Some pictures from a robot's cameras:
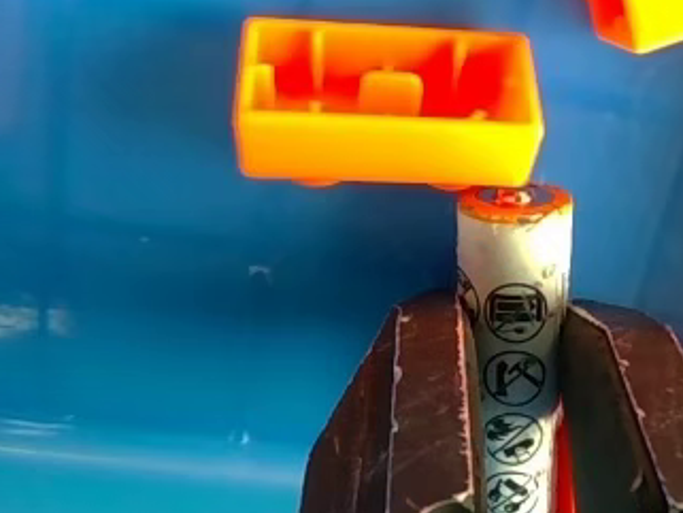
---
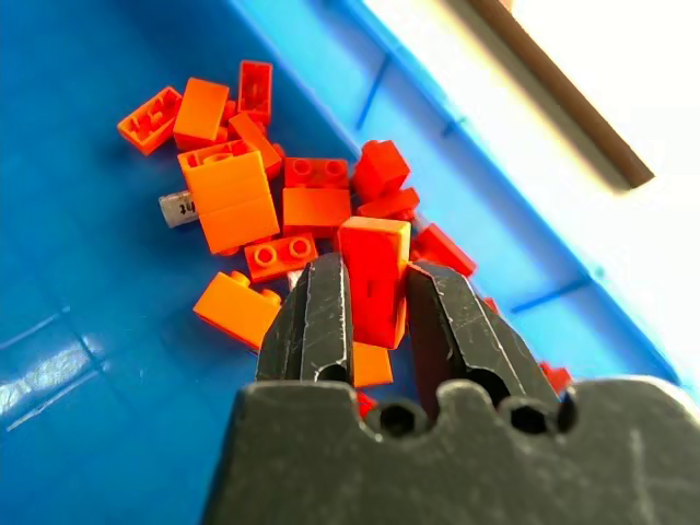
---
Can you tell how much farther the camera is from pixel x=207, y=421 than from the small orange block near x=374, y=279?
5.9 cm
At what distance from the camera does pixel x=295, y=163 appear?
20.0 cm
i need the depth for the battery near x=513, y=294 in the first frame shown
10.2 cm
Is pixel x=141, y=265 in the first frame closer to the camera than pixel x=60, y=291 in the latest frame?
yes
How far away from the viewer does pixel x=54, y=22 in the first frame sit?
9.9 cm
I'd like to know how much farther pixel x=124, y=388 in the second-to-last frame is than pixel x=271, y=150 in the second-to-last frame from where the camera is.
2.9 cm
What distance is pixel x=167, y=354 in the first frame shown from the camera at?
11.5 cm
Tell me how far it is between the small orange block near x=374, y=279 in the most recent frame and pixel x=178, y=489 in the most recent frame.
11.7 cm
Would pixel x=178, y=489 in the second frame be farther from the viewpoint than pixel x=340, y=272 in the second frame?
yes
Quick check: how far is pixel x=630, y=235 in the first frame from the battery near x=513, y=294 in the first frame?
1.9 cm
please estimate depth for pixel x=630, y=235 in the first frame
10.6 cm
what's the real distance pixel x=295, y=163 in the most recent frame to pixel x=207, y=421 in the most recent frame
11.7 cm
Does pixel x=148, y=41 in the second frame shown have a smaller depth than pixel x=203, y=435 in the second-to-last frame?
no
